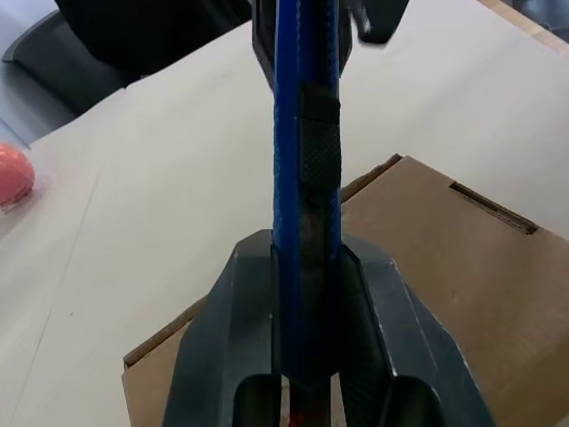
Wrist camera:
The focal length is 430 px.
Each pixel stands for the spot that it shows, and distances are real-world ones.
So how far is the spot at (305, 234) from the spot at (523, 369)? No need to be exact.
~7 centimetres
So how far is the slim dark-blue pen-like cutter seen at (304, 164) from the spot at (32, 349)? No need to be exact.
~36 centimetres
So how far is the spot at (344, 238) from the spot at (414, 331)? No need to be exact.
~3 centimetres
